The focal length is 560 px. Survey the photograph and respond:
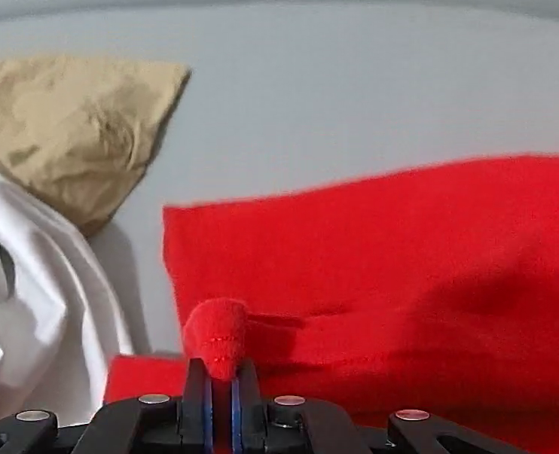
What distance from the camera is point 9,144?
37.5 cm

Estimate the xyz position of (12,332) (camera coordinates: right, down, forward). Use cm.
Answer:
(-11.5, 4.5, 22.1)

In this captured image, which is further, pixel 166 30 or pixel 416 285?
pixel 166 30

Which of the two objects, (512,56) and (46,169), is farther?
(512,56)

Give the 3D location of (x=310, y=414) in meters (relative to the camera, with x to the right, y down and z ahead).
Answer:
(0.006, 0.034, 0.098)

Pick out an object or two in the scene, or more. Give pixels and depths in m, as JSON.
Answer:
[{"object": "grey sofa", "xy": [292, 91], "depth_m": 0.454}, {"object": "soft red garment", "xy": [481, 257], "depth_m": 0.308}]

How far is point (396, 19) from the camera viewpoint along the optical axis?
0.554 meters

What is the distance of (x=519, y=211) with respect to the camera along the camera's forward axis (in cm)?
33.7

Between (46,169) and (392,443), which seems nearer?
(392,443)

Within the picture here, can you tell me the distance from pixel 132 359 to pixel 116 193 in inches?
5.91

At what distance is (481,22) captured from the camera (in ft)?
1.836

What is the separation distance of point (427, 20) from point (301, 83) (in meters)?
0.193

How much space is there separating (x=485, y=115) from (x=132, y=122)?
28.1 cm

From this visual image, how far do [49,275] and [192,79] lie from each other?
270 mm

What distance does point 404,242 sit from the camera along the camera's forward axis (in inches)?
12.60

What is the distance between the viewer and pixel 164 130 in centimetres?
41.5

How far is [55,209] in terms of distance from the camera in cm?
30.6

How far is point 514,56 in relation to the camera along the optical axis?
1.690 feet
